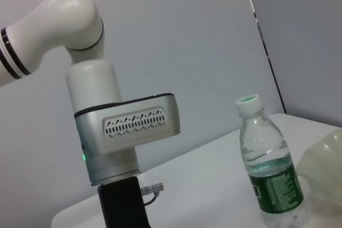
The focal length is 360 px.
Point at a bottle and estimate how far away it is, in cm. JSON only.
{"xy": [271, 172], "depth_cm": 44.4}
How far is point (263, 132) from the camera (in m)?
0.447
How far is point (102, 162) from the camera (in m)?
0.375
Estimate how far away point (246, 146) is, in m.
0.454
